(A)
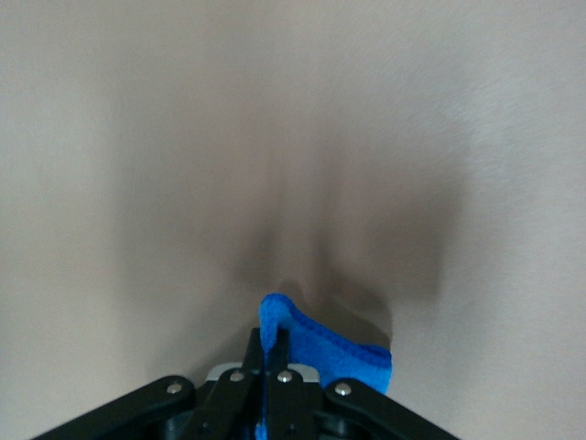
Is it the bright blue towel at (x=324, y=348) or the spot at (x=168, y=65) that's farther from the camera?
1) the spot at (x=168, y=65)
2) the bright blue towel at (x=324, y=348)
1)
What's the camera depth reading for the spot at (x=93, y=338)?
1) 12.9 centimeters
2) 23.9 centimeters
2)
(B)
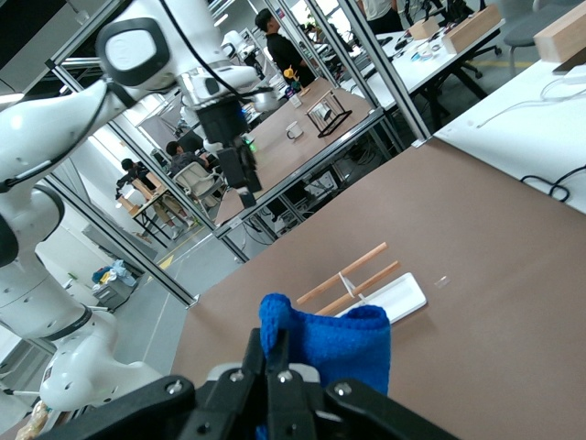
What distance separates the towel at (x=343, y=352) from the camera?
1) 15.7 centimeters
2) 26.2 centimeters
1)
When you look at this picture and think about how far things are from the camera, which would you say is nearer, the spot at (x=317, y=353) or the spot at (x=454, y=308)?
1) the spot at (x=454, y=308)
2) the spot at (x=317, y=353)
2)
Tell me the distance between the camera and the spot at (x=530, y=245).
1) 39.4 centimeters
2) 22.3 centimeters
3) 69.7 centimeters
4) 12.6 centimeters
3)
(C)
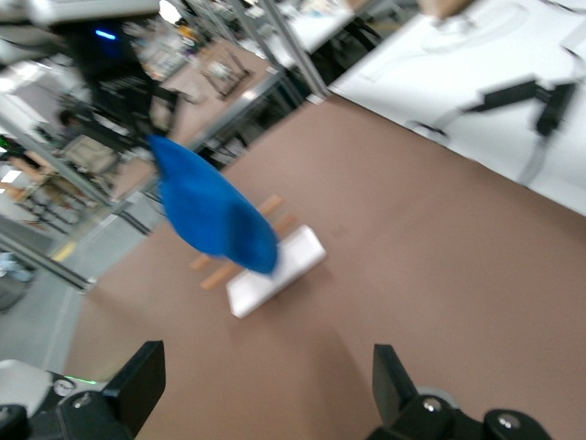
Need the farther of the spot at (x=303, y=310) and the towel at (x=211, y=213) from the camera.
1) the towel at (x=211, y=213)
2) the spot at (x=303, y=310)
2)
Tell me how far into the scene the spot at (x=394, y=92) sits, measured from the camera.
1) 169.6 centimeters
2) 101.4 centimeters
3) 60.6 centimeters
2)
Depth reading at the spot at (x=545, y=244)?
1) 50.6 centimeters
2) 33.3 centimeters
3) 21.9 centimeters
1)
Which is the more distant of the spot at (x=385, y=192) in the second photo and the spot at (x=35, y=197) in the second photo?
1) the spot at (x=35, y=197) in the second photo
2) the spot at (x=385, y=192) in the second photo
2)
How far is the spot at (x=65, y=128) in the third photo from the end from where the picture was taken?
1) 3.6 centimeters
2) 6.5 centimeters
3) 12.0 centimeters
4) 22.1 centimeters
4)
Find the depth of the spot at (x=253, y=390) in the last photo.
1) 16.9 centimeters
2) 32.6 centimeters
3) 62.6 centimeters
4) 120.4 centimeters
3)
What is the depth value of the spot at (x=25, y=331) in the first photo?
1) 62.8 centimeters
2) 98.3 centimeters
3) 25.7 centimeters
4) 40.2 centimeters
3)
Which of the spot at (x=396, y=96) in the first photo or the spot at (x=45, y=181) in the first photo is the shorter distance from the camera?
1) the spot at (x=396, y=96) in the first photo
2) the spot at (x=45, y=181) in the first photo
1)
